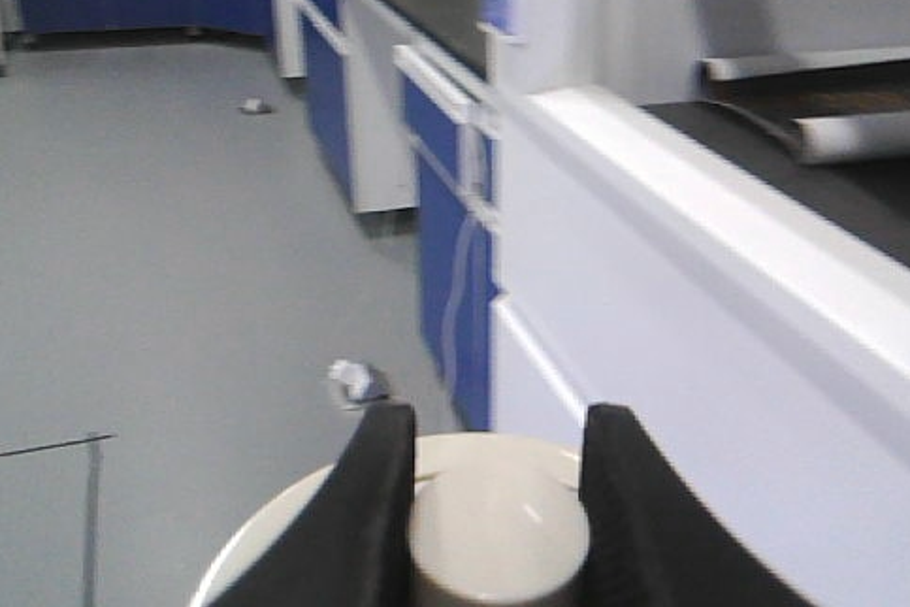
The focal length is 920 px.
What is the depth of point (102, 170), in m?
2.874
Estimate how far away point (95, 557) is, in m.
1.432
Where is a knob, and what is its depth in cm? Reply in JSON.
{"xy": [492, 579], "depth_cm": 9.5}
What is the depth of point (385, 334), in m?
2.029
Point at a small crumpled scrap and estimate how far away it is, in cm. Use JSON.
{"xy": [355, 381], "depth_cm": 181.4}
